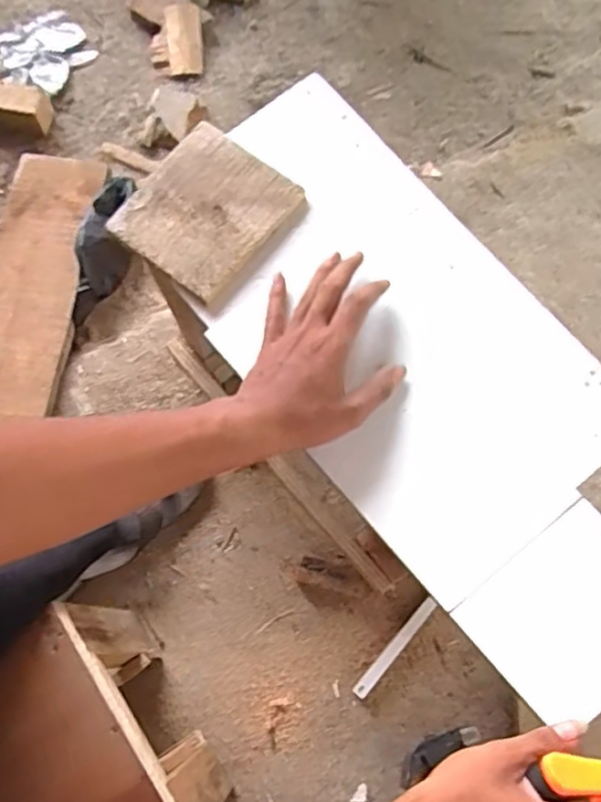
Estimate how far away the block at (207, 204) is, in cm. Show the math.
Edge pixels: (256, 157), (162, 272)
Real size ≈ 12.6 cm
Apparent size = √((256 − 162)² + (272 − 157)²) = 149 px
Focal length ≈ 650 px
Distance from the camera = focal length × real size / apparent size = 650 × 12.6 / 149 = 55.0 cm
